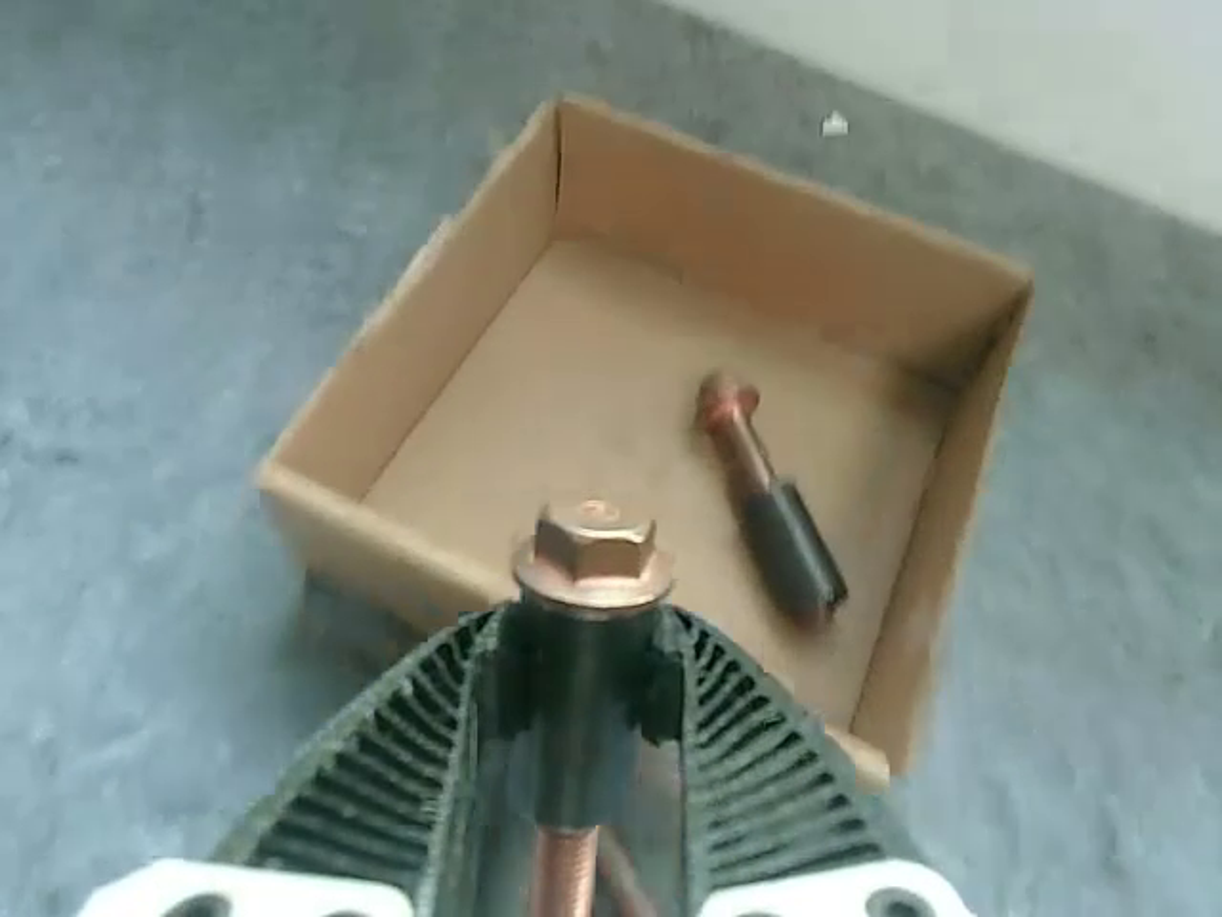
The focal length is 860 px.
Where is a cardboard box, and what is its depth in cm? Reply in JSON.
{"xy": [621, 258], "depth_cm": 30.1}
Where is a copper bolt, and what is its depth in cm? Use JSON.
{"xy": [566, 854], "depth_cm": 11.7}
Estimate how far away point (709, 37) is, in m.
0.374
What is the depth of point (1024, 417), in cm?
28.0
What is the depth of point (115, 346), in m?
0.273
